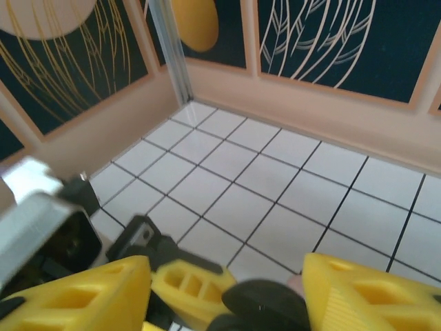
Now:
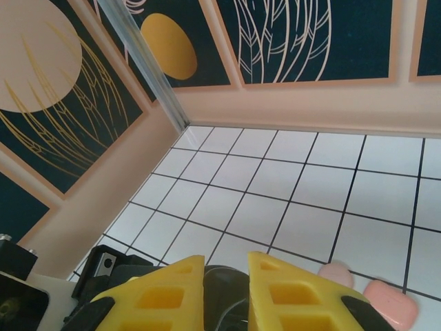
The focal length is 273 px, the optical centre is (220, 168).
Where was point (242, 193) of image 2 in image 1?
[230, 182]
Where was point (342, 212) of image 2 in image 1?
[325, 227]
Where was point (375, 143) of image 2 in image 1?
[376, 166]
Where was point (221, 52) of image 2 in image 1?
[245, 32]
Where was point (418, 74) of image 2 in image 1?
[439, 108]
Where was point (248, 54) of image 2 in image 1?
[273, 41]
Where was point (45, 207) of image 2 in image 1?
[20, 144]
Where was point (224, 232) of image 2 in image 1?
[201, 217]
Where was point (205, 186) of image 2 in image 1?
[193, 166]
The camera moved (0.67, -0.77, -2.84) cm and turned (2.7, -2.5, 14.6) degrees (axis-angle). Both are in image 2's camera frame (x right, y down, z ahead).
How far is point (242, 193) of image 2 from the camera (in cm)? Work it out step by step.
Same point in image 1: (230, 182)
Lens distortion: small
With the camera's turn undone = (230, 182) rotated by (-2.7, 2.5, -14.6) degrees = (247, 190)
Parallax in x = 247 - 242 = 5 px, too small to triangulate
Depth by eye ~ 58.7 cm
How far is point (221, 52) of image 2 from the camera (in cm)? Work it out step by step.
Same point in image 1: (245, 32)
Lens distortion: small
With the camera's turn undone = (245, 32) rotated by (-2.7, 2.5, -14.6) degrees = (223, 44)
Parallax in y = 44 - 52 = -8 px, too small to triangulate
Depth by eye ~ 63.8 cm
